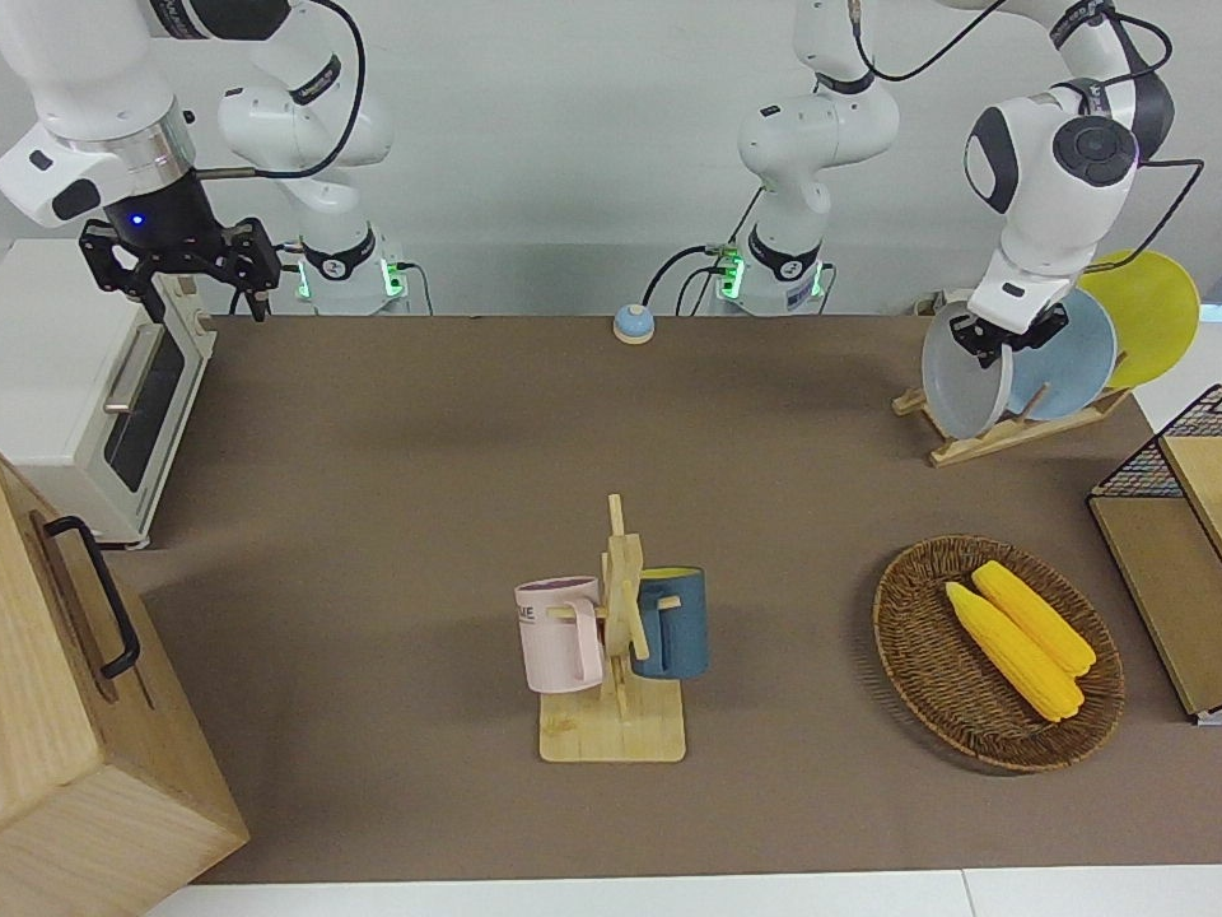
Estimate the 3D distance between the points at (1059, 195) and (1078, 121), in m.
0.067
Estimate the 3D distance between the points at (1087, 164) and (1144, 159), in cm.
14.3
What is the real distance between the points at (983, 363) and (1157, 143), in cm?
30.8
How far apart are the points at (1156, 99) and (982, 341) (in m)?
0.304
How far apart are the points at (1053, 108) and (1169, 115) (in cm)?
11.4
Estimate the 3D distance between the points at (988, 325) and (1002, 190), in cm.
19.2
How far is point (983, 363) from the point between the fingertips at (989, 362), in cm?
1.7
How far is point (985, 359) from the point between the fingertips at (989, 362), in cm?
2.3
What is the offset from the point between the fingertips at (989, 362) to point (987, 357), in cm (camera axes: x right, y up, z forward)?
-1.6, 0.4, -2.3
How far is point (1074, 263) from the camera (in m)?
0.782
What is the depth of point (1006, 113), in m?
0.776
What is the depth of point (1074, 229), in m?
0.735
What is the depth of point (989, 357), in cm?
98.7
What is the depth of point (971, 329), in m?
0.939
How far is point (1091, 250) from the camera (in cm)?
78.1
